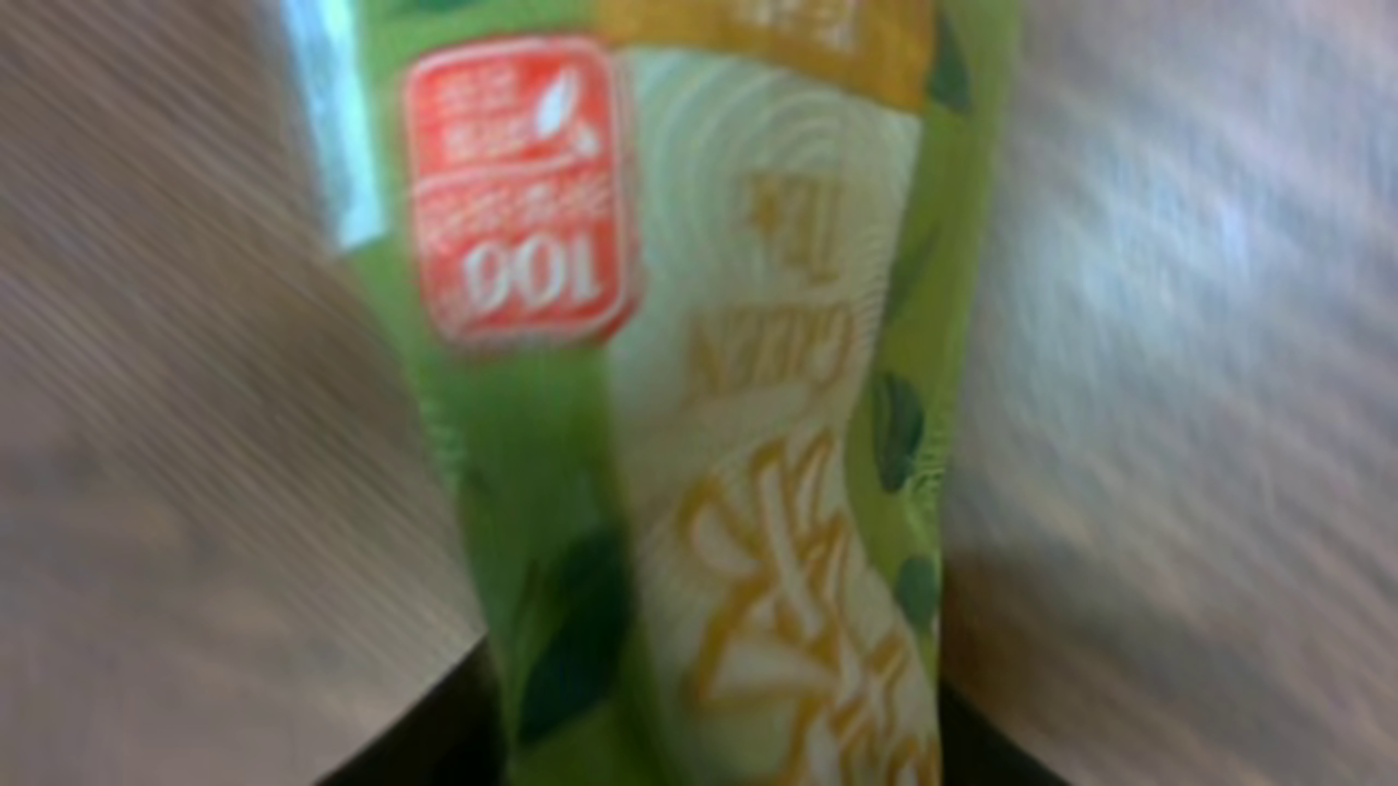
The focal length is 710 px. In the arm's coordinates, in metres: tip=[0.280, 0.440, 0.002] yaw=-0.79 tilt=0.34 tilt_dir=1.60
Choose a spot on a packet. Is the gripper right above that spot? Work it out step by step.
Packet: pixel (658, 186)
Where the gripper would land: (705, 620)
Gap right in the image ≈ 0.005 m, after correcting for the viewing angle (in raw pixels, the point is left of the landing spot)
Gap up in the image ≈ 0.058 m
Image right, in the arm's axes = (cos(yaw), sin(yaw)) = (cos(-0.79), sin(-0.79)) = (0.704, -0.710)
Image up, in the arm's axes = (-sin(yaw), cos(yaw)) = (0.710, 0.704)
Move = gap right × image right + gap up × image up = 0.005 × (0.704, -0.710) + 0.058 × (0.710, 0.704) = (0.045, 0.037) m
Target = tip + move = (0.280, 0.440) + (0.045, 0.037) = (0.325, 0.477) m
Length of the move = √(0.045² + 0.037²) = 0.058 m
Lined up (within 0.02 m)? 0.058 ≥ 0.02, so no
